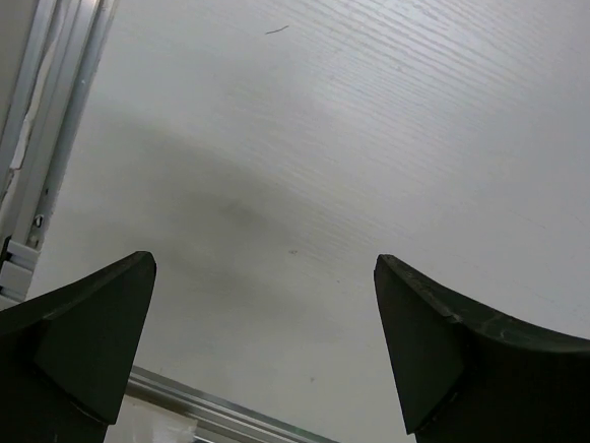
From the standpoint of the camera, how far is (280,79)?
23.2 cm

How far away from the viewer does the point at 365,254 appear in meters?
0.270

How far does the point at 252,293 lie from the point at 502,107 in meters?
0.197

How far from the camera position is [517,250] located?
0.274 m

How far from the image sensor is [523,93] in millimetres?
241

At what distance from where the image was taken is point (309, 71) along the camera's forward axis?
0.760 feet

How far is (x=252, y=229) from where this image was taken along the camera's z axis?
26.1cm

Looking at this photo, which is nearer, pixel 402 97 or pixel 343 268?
pixel 402 97

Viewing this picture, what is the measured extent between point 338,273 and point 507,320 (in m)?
0.189

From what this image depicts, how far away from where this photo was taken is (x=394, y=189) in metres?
0.257

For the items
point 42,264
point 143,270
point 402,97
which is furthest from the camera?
point 42,264

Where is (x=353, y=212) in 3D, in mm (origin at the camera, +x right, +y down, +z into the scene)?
(38, -6, 260)

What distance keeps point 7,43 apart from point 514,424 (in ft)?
0.951

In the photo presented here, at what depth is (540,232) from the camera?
27.0 centimetres

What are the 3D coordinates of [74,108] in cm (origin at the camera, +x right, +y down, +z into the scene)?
(-13.5, -6.9, 23.6)

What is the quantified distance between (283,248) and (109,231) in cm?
11.6

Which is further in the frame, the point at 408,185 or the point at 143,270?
the point at 408,185

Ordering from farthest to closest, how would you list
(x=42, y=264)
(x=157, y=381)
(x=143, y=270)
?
(x=157, y=381), (x=42, y=264), (x=143, y=270)

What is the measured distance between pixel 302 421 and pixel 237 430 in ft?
0.172

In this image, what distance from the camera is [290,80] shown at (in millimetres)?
233

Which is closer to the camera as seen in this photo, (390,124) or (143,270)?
(143,270)

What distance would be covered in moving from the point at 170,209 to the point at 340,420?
210 mm

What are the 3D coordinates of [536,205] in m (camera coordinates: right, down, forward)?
(0.157, -0.010, 0.264)
